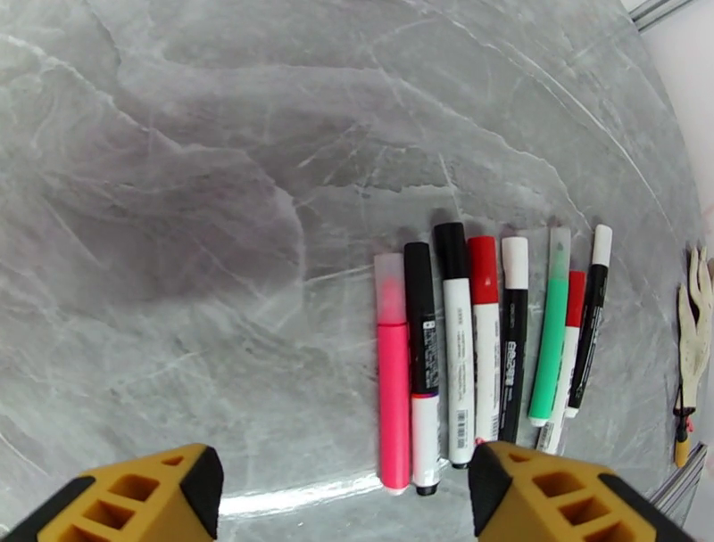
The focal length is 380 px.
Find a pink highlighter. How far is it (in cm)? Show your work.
Position in the image: (393, 335)
Edges: (378, 374), (407, 373)
Size in pixels = √((407 − 378)² + (374 − 373)²) = 29 px
Physical size ≈ 1.5 cm
Depth = focal length × physical size ÷ size in pixels = 380 × 1.5 ÷ 29 = 19.7 cm
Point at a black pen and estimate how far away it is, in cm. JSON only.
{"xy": [598, 272], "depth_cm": 22.8}
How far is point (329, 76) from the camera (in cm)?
19.9
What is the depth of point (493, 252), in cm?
20.3
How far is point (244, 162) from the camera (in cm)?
18.7
